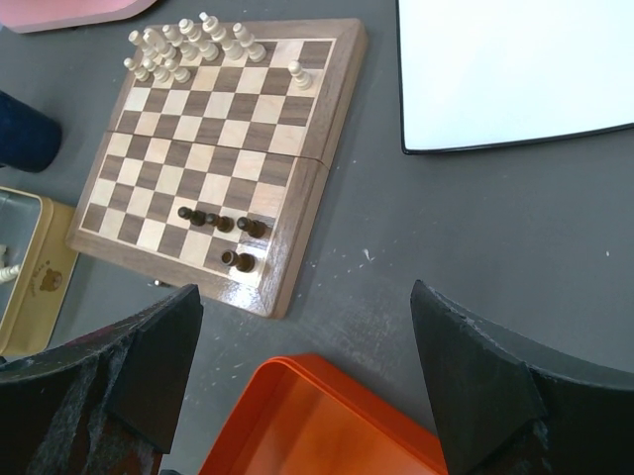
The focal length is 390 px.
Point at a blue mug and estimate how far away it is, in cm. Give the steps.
Location: (30, 136)
Edge pixels: (30, 107), (30, 171)
Apparent size = 171 − 107 = 64 px
Physical size ≈ 8.4 cm
Depth = focal length × physical size ÷ apparent size = 390 × 8.4 ÷ 64 = 51.2 cm
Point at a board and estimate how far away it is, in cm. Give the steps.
Location: (232, 142)
Edge pixels: (173, 284), (260, 22)
Apparent size = √((260 − 173)² + (284 − 22)²) = 276 px
Physical size ≈ 28.3 cm
Depth = focal length × physical size ÷ apparent size = 390 × 28.3 ÷ 276 = 40.0 cm
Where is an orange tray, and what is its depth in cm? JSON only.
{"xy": [304, 420], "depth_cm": 31.7}
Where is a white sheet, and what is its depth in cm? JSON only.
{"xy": [498, 71], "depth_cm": 30.7}
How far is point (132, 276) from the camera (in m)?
0.43
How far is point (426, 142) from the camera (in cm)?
31.0
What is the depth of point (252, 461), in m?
0.33
